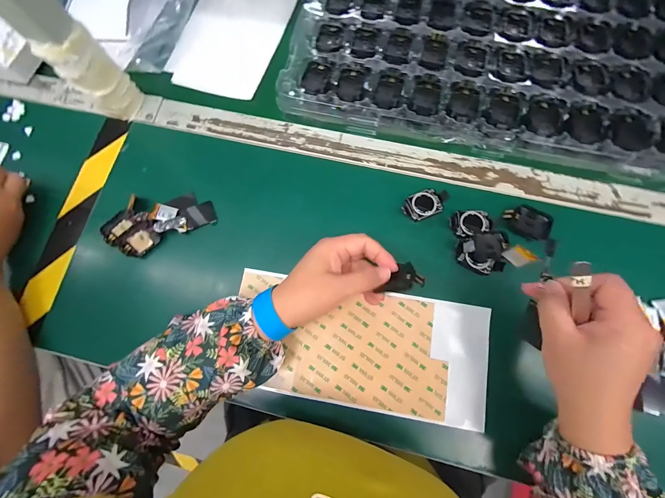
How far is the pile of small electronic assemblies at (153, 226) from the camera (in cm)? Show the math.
Edge pixels: (111, 246), (209, 200)
Actual size ≈ 13.1 cm
Size in pixels = √((209 - 111)² + (246 - 200)²) = 108 px
Focal length ≈ 290 px
Depth = focal length × actual size / size in pixels = 290 × 13.1 / 108 = 35.2 cm
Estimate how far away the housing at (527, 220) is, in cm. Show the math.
Edge pixels: (502, 212), (550, 233)
Actual size ≈ 6.0 cm
Size in pixels = √((550 - 502)² + (233 - 212)²) = 52 px
Depth = focal length × actual size / size in pixels = 290 × 6.0 / 52 = 33.5 cm
